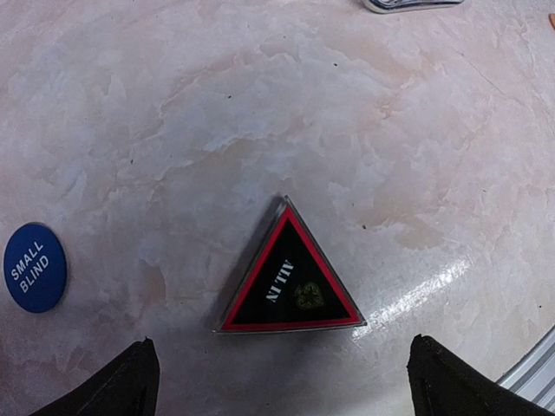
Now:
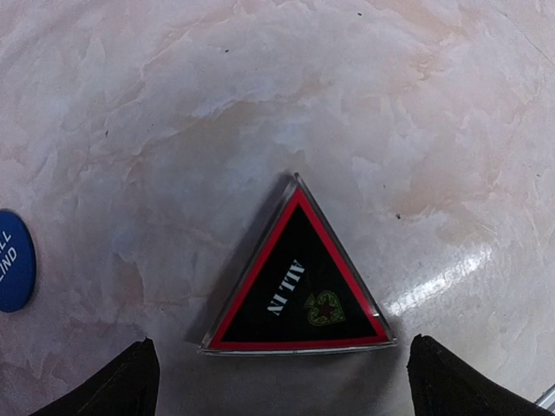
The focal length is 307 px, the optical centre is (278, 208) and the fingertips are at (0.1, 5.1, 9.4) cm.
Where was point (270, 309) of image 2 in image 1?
[268, 297]
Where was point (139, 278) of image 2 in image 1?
[162, 279]
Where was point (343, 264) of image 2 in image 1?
[323, 263]
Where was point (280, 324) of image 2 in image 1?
[276, 309]
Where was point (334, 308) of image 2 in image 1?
[316, 295]
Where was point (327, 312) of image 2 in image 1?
[311, 299]
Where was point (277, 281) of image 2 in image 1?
[273, 276]
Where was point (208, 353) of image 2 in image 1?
[219, 335]
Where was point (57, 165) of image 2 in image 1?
[87, 186]
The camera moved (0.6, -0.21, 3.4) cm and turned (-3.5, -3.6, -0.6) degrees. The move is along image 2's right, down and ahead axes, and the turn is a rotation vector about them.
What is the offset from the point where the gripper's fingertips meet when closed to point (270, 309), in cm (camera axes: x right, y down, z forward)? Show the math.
Same point in image 1: (268, 297)
Lens distortion: small
Corrected for the turn = (268, 297) rotated by (3.5, 3.6, 0.6) degrees = (286, 277)
Disparity in y = 277 - 309 = -32 px
Pixels from centre = 277 - 208 = 69 px
Depth = (focal length * move down - pixels from centre * move ahead) / disparity = (307 * (-0.21) - 69 * 3.4) / (-32) = (-64.47 - 234.6) / (-32) = -299.07 / (-32) = 9.3 cm
Right of the camera = (x - centre x) * depth / focal length = (270 - 278) * 9.3 / 307 = -0.2 cm
Down from the camera = (y - centre y) * depth / focal length = (309 - 208) * 9.3 / 307 = 3.1 cm
Offset = (right, down, depth) - fingertips = (-0.2, 3.1, 9.3) - (0.1, 5.1, 9.4) = (-0.3, -2.0, -0.1) cm
If I closed now, would that point be between the fingertips? maybe
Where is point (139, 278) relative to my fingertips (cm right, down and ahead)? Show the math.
Same point in image 1: (162, 279)
Lens distortion: significant, but it mostly cancels in the depth
Corrected for the turn = (162, 279) rotated by (3.5, 3.6, 0.6) degrees = (184, 257)
Disparity in x = 184 - 139 = 45 px
Pixels from centre = 184 - 278 = -94 px
Depth = (focal length * move right - pixels from centre * move ahead) / disparity = (307 * 0.6 - (-94) * 3.4) / 45 = (184.2 - (-319.6)) / 45 = 503.8 / 45 = 11.2 cm
Right of the camera: about -5.6 cm
Down from the camera: about 2.8 cm
Offset = (right, down, depth) - fingertips = (-5.6, 2.8, 11.2) - (0.1, 5.1, 9.4) = (-5.7, -2.3, 1.8) cm
If I closed now, would that point be between the fingertips? no
